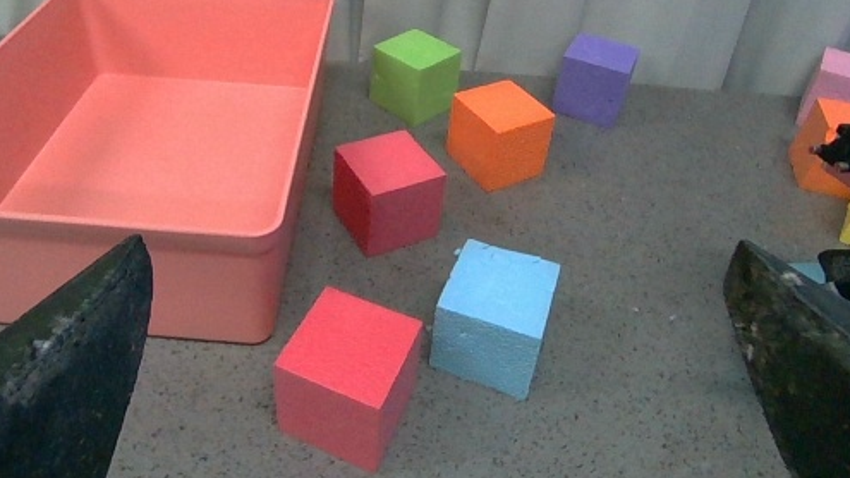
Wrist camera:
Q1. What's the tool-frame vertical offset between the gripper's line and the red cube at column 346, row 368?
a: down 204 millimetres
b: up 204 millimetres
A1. a

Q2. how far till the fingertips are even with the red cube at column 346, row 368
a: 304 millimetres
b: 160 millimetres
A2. b

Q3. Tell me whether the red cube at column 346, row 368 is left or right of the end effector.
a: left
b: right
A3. a

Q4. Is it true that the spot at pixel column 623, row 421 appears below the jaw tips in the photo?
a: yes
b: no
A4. a

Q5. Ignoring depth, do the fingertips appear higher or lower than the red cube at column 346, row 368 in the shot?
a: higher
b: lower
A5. a

